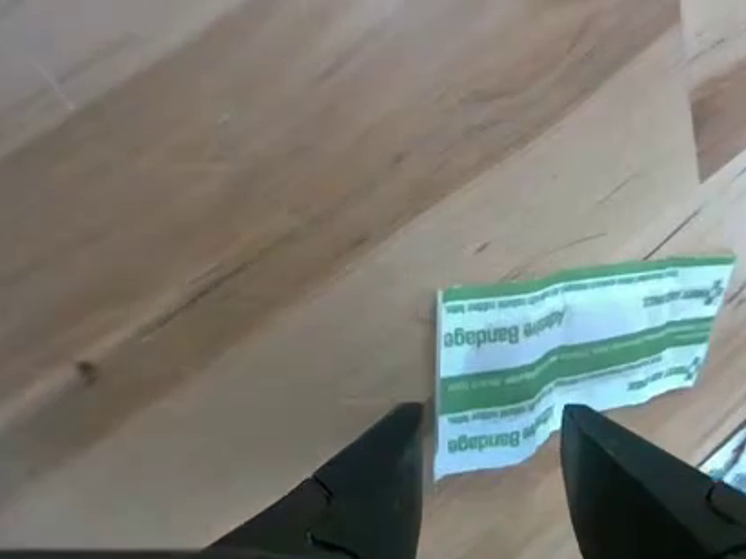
Relative to the gripper, the long green-white bandage packet at (583, 348) is on the right.
For the fingertips to be even with the long green-white bandage packet at (583, 348), the arm must advance 0.015 m.
The up/down offset of the long green-white bandage packet at (583, 348) from the tool axis, in the gripper frame, is 0.011 m up.
